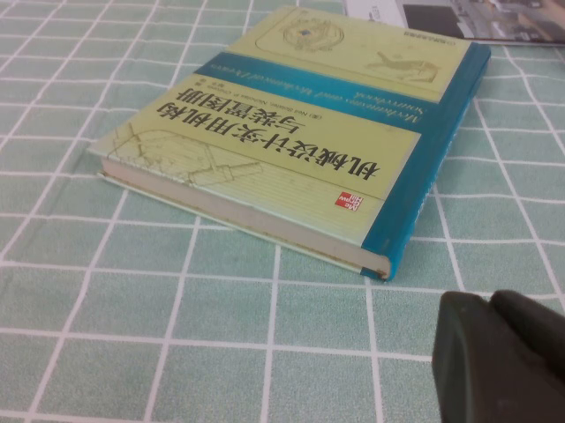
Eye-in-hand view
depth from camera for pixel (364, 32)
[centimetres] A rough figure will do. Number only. 47
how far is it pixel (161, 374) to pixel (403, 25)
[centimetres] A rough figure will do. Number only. 43
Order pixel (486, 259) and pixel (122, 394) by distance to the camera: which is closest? pixel (122, 394)
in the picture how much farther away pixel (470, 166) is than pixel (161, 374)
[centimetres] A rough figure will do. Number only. 12
